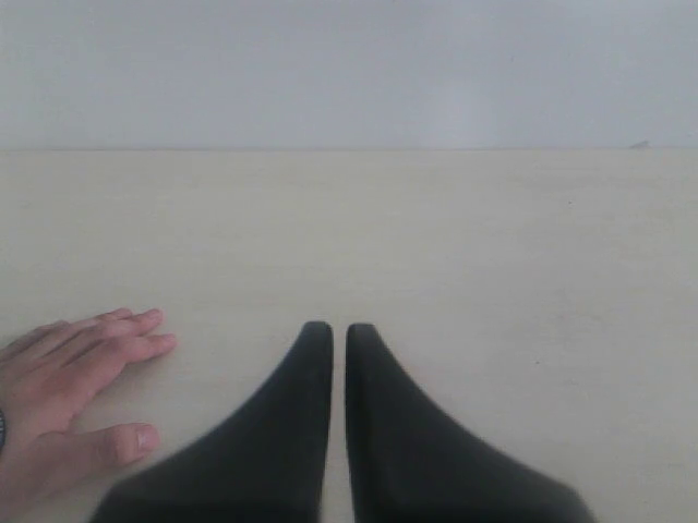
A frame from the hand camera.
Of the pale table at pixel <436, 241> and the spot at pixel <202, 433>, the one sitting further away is the pale table at pixel <436, 241>.
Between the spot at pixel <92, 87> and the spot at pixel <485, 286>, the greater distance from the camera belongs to the spot at pixel <92, 87>.
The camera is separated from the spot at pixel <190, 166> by 58.7 cm.
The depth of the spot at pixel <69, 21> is 51.7 cm.
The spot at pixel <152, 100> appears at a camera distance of 56.3 cm.
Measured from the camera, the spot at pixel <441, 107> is 58.1 cm away.
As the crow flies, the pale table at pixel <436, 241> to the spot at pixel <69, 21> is 40.6 cm.
